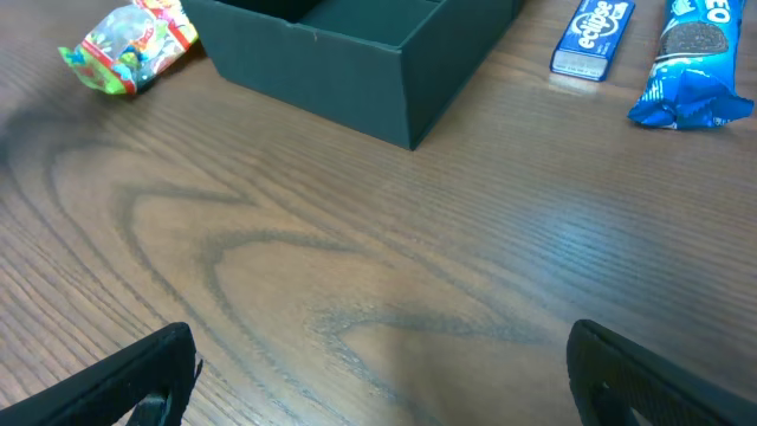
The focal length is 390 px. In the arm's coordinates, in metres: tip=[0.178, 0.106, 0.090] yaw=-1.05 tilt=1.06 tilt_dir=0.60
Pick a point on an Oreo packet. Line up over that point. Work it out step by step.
Oreo packet: pixel (690, 99)
Spot straight below the gripper: (409, 415)
Error right in the image: about 0.175 m
Error up in the image: about 0.156 m
Image right, in the arm's axes = (cos(yaw), sin(yaw)) = (cos(-1.05), sin(-1.05)) = (0.498, -0.867)
Image up, in the arm's axes = (-sin(yaw), cos(yaw)) = (0.867, 0.498)
Move = error right * image right + error up * image up = 0.175 * (0.498, -0.867) + 0.156 * (0.867, 0.498) = (0.222, -0.074) m
Target = tip + move = (0.178, 0.106) + (0.222, -0.074) = (0.400, 0.032) m
Distance to move = sqrt(0.222^2 + (-0.074)^2) = 0.234 m
Lined up before moving (within 0.02 m)? 0.234 >= 0.02, so no
